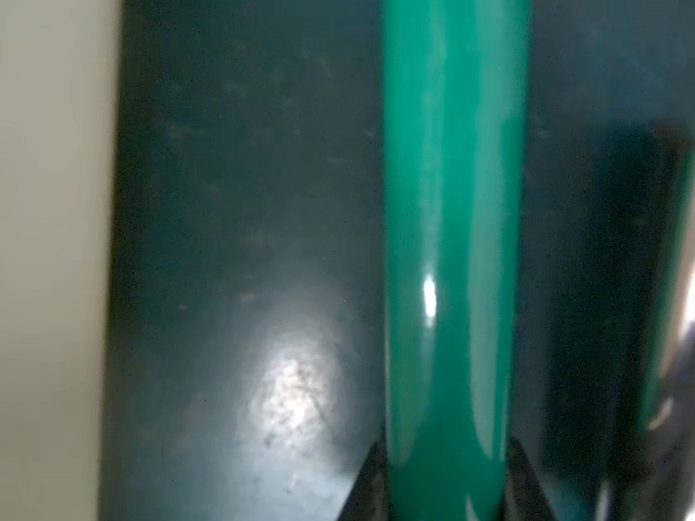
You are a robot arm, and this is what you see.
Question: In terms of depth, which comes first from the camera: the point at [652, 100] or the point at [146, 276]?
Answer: the point at [652, 100]

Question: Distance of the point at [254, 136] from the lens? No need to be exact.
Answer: 9 centimetres

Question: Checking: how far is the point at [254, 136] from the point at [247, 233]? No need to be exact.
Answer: 2 centimetres

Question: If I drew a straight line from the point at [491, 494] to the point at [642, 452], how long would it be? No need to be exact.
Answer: 3 centimetres

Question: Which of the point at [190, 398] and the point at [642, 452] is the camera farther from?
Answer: the point at [190, 398]

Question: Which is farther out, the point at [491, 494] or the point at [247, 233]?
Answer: the point at [247, 233]

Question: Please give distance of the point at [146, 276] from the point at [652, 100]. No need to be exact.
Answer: 11 centimetres

